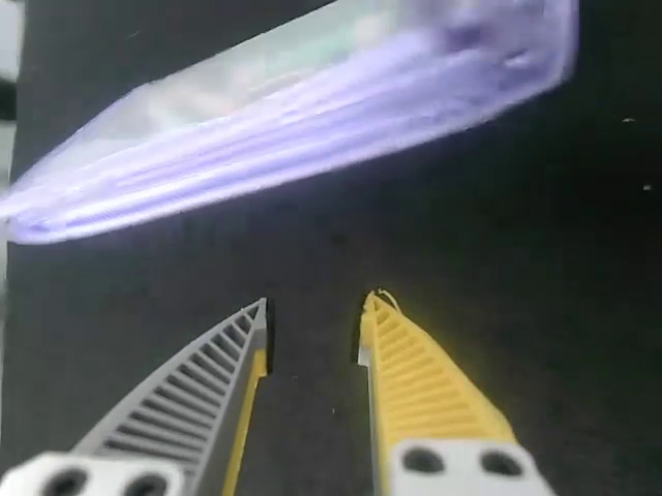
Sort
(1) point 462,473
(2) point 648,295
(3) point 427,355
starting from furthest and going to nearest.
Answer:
(2) point 648,295, (3) point 427,355, (1) point 462,473

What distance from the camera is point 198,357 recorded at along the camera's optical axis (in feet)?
0.35

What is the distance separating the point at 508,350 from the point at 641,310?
4.7 cm

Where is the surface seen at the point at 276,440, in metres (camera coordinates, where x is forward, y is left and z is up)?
(0.249, 0.023, -0.105)

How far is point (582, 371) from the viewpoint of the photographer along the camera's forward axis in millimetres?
168

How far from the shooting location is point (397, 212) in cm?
21.1

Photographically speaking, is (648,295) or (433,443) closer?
(433,443)

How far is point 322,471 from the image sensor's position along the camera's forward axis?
0.765ft

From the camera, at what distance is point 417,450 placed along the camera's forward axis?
0.08 metres

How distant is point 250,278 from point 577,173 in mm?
166

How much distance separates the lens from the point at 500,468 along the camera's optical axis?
7.8cm

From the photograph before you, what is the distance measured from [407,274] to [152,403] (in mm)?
137

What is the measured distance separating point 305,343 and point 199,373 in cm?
14.1

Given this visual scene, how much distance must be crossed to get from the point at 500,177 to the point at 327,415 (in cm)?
13.8

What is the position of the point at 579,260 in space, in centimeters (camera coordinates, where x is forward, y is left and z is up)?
(16.9, -9.3, -0.7)

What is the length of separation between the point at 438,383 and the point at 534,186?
0.11m

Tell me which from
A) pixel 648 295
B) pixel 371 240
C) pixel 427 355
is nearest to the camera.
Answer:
pixel 427 355

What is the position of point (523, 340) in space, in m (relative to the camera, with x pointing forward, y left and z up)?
(0.179, -0.077, -0.038)

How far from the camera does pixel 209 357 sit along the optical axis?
10.8cm

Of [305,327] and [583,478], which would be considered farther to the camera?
[305,327]

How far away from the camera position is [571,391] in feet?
0.56

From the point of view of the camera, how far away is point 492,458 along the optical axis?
7.8 centimetres

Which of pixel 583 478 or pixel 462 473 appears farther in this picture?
pixel 583 478
